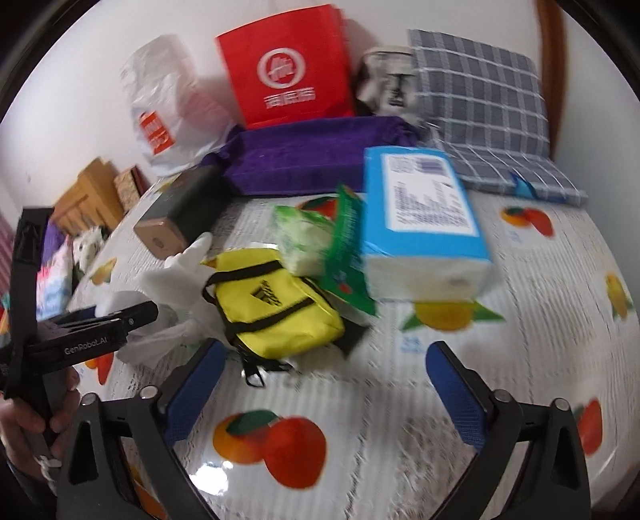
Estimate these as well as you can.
### What's the range from the camera to the white glove at pixel 180,272 (cm)?
roughly 19.6 centimeters

### How far away does the yellow pouch at pixel 276,302 sit from the point where this was shot (cm)?
roughly 17.2 centimeters

### depth of pixel 327,401
Answer in cm.
roughly 14.9 centimeters

